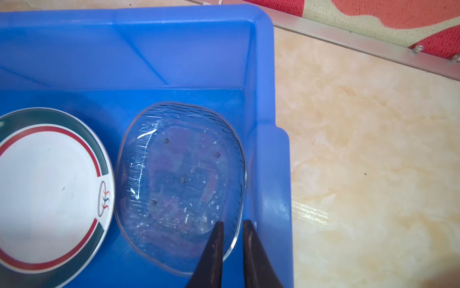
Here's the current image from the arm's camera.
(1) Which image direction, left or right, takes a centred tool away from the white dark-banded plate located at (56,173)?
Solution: right
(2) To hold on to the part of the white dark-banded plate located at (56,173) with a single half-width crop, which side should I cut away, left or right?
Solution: right
